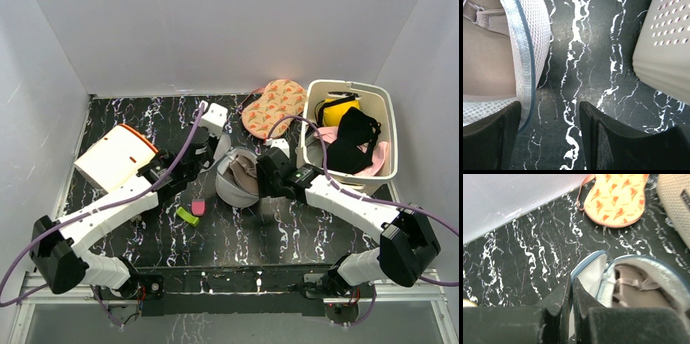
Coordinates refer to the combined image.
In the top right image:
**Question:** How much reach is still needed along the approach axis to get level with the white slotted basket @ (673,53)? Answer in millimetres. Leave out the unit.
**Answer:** 16

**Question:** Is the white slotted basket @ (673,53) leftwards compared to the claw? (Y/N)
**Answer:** N

